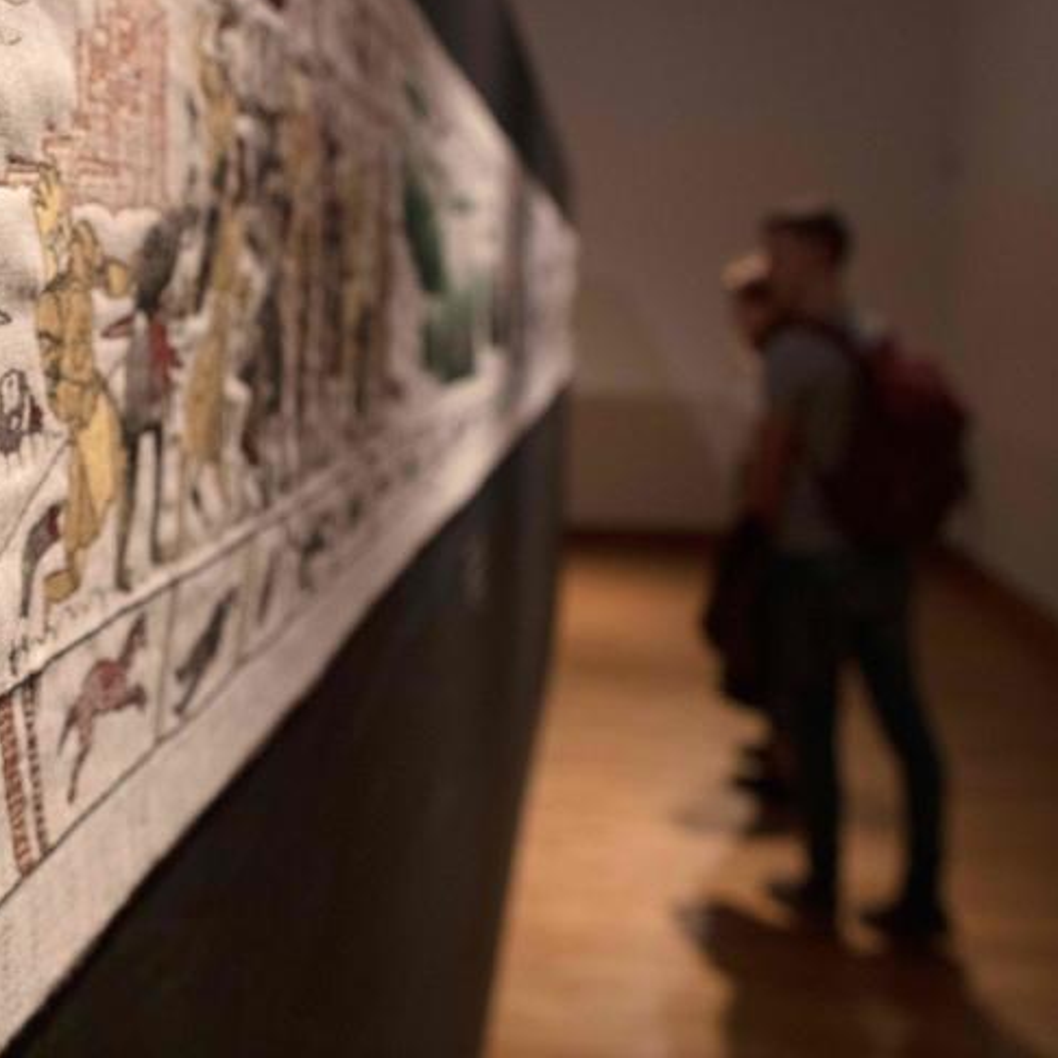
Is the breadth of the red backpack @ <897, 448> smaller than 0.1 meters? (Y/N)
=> N
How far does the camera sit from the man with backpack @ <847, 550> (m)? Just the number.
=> 4.87
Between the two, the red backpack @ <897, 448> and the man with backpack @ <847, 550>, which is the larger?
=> man with backpack
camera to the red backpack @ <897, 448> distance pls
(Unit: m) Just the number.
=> 4.75
